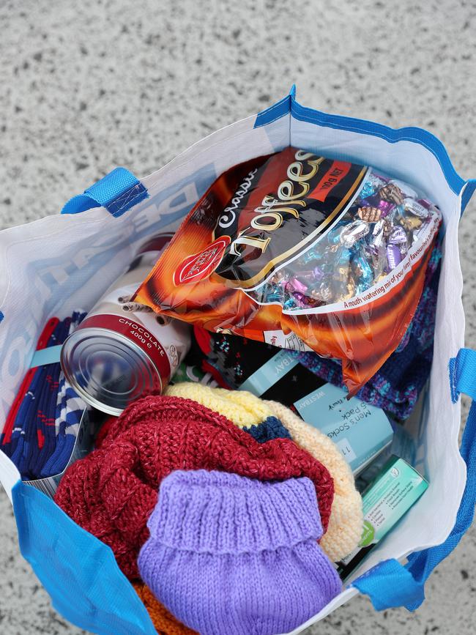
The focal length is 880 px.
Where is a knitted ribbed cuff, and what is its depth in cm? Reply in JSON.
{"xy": [233, 513], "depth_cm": 72.9}
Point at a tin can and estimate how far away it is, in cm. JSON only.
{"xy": [125, 342], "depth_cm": 81.8}
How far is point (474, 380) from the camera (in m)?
0.755
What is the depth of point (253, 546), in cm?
72.2
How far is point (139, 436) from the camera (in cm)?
77.3
